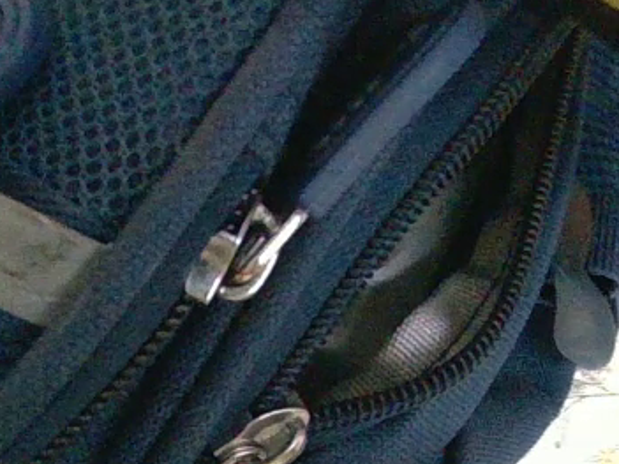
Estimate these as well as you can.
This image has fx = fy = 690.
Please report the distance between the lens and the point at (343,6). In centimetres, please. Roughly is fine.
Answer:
~8 centimetres
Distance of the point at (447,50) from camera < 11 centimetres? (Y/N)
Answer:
Y
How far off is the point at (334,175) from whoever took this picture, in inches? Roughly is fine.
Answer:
~3 inches
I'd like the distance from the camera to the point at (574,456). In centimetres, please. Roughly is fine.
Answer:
~24 centimetres
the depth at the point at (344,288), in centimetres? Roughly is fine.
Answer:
~9 centimetres
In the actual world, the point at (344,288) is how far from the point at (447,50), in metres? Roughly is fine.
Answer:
~0.03 metres
